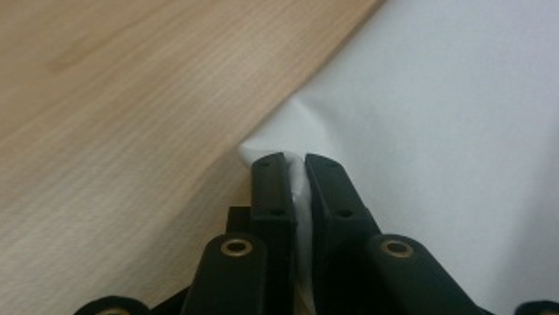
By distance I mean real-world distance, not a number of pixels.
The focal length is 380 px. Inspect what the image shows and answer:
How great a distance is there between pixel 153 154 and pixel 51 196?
0.034 meters

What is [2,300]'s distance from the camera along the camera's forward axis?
101 millimetres

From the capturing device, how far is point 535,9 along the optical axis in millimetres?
185

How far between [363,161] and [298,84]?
4.1 centimetres

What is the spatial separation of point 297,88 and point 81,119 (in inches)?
3.06

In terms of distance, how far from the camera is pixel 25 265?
0.106 meters

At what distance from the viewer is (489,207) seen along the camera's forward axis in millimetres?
124

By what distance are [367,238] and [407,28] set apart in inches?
4.77

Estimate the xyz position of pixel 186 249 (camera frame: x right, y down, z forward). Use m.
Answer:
(-0.029, 0.028, 0.116)

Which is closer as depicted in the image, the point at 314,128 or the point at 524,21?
the point at 314,128

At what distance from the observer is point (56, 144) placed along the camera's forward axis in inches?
4.81

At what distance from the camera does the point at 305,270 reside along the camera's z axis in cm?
8.8

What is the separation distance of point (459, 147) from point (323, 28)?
73 millimetres

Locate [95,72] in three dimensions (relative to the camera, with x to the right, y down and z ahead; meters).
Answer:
(-0.068, -0.031, 0.136)

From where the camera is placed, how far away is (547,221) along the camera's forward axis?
12.6 cm

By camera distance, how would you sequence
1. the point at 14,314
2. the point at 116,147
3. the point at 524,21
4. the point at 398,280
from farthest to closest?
the point at 524,21
the point at 116,147
the point at 14,314
the point at 398,280

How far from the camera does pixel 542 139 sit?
148mm

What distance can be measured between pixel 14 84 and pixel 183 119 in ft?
0.199

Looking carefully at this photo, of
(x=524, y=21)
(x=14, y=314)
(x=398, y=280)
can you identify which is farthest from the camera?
(x=524, y=21)

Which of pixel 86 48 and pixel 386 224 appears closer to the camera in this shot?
pixel 386 224

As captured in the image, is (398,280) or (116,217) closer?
(398,280)

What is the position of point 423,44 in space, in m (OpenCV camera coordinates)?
(0.061, -0.048, 0.165)

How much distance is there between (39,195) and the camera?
0.376ft
